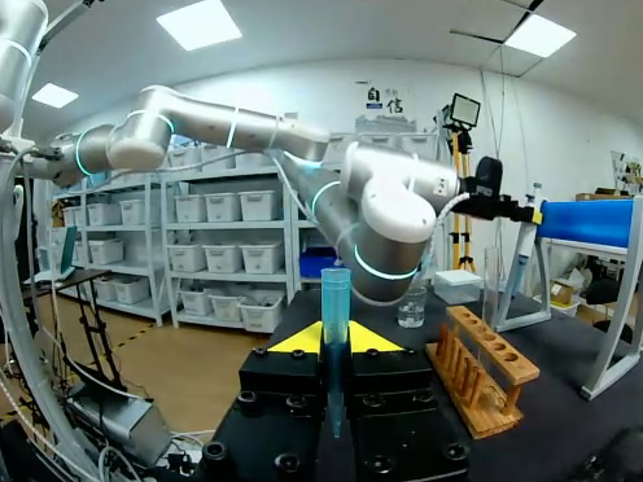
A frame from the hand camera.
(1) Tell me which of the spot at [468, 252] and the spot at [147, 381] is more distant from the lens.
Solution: the spot at [468, 252]
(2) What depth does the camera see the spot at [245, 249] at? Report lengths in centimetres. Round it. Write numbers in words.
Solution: two hundred eleven centimetres
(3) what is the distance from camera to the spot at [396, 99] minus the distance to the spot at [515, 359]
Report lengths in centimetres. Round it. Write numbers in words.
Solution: two hundred thirteen centimetres
